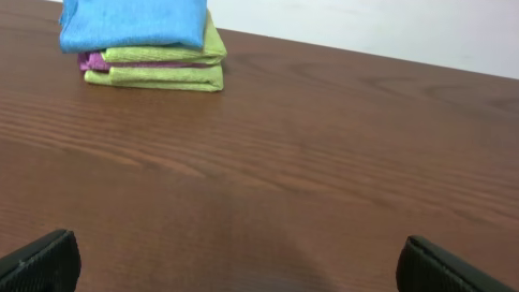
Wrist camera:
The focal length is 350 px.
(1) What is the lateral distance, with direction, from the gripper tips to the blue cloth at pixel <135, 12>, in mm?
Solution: left by 119 mm
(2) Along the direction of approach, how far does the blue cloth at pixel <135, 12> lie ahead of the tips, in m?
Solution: 0.356 m
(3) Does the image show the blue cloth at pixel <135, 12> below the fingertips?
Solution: no
